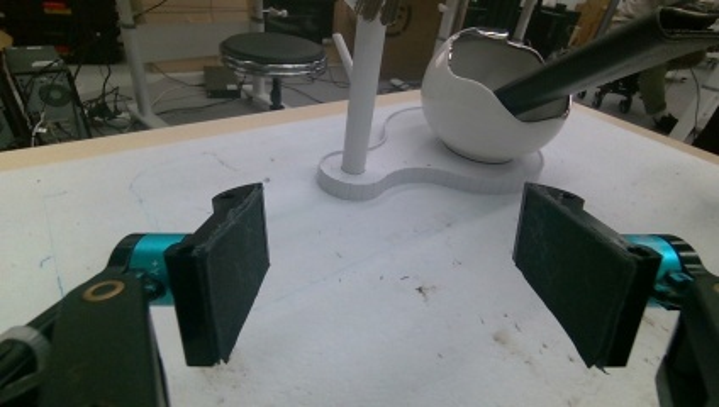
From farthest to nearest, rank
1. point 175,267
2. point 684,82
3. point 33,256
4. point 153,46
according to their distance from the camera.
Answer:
point 684,82 > point 153,46 > point 33,256 > point 175,267

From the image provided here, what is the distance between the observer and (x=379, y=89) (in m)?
2.46

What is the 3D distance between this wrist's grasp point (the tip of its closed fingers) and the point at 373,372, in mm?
98

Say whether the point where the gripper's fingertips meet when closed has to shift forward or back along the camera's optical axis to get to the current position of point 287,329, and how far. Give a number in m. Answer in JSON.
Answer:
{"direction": "forward", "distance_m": 0.076}

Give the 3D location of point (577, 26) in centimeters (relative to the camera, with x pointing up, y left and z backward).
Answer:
(185.9, -231.4, -384.3)

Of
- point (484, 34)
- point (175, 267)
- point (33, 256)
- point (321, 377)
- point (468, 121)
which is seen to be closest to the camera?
point (175, 267)

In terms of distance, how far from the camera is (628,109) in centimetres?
286.9

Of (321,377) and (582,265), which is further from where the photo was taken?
(321,377)

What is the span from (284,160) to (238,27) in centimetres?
160.0

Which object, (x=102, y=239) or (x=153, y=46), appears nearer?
(x=102, y=239)

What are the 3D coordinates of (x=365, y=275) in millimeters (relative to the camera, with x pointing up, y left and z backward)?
(-45, -4, -227)

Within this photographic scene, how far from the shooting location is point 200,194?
27.2 cm

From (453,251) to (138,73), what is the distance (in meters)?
1.64

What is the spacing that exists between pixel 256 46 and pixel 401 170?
90.4cm

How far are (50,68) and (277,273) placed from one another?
144.9 centimetres

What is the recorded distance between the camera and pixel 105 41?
2.01 m

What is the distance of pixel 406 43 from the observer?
8.279 ft

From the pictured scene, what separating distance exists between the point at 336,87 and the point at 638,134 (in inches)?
78.60

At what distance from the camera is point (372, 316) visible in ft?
0.66

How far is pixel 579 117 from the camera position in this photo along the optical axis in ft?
1.85

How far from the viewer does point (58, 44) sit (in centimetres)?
197.7

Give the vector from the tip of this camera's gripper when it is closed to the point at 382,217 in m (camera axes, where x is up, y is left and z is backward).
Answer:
(-0.005, -0.008, -0.166)

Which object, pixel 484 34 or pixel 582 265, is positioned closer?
pixel 582 265

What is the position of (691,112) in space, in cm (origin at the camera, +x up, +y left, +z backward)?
(58.6, -217.9, -238.7)

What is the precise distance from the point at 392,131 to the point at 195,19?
1.52 meters

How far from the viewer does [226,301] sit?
0.258 feet

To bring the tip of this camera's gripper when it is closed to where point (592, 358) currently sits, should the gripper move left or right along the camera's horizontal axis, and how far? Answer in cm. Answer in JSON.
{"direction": "right", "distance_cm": 3.7}
